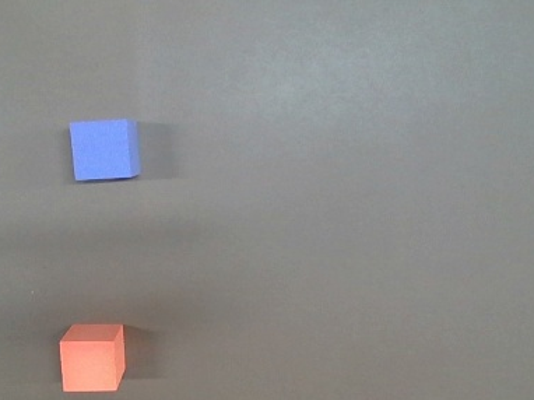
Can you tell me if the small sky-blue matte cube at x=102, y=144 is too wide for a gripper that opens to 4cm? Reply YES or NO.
YES
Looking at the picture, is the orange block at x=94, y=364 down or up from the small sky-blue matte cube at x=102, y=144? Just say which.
down
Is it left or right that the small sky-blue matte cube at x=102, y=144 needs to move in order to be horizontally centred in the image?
right
